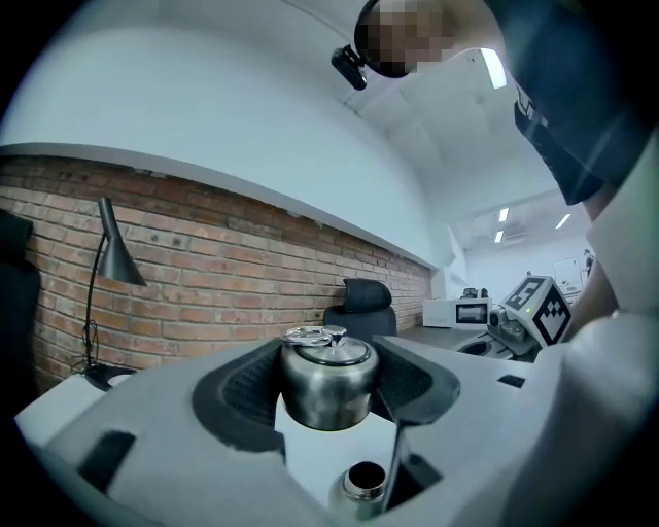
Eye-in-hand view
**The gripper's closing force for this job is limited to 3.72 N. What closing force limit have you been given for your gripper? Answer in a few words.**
3.72 N

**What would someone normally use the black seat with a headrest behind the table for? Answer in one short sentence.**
It is normally used for sitting on while working at a desk.

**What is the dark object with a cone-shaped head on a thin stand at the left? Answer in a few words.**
A desk lamp

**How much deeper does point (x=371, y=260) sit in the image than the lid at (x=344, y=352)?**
1.030m.

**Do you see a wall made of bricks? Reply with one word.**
Yes

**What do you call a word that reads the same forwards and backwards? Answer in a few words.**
A palindrome

